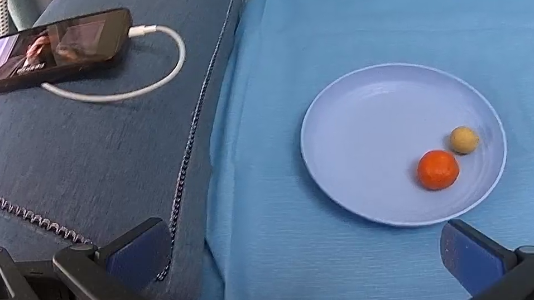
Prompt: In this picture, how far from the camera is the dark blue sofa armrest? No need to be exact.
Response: approx. 290 mm

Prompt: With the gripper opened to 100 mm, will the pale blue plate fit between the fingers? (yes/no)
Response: no

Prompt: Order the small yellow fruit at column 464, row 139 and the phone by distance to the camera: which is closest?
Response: the phone

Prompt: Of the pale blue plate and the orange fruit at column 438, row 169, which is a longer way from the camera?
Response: the pale blue plate

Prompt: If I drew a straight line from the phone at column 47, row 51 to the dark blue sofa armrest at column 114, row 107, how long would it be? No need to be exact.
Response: approx. 83 mm

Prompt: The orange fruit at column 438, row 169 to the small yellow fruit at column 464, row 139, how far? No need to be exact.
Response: approx. 53 mm

